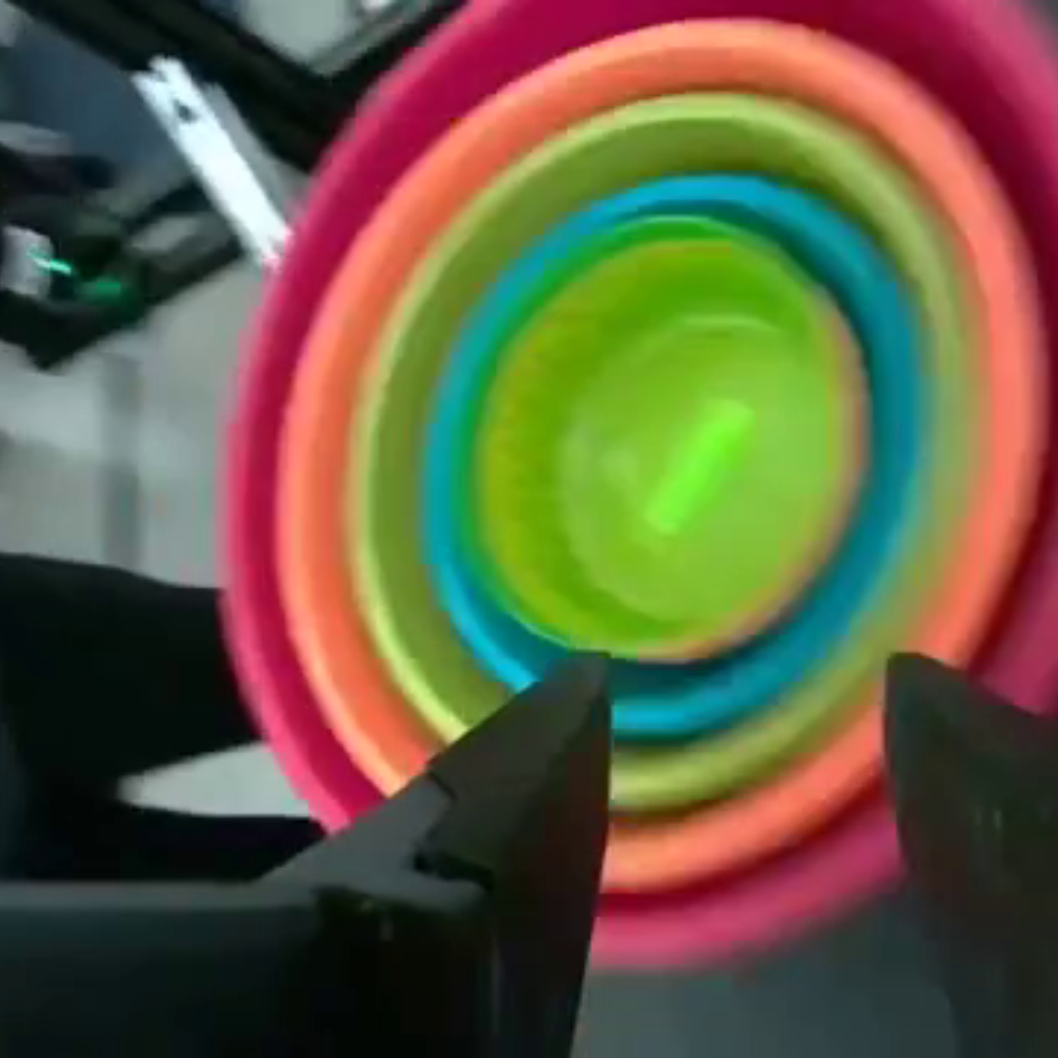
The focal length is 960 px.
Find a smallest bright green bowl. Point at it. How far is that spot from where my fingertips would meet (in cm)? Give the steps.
Where the fingertips would meet: at (732, 695), depth ≈ 10.9 cm
Smallest bright green bowl: at (674, 407), depth ≈ 27.2 cm
Ahead = object depth - fingertip depth = 27.2 - 10.9 = 16.3 cm
Right of the fingertips ≈ -0.1 cm
Down from the fingertips ≈ -5.4 cm
Straight-line distance = √(ahead² + right² + down²) = √(16.3² + (-0.1)² + (-5.4)²) = 17.2 cm
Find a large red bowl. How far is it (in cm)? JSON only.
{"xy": [974, 48], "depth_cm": 21.1}
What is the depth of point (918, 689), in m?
0.091
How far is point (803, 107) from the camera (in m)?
0.235
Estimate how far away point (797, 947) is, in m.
0.296
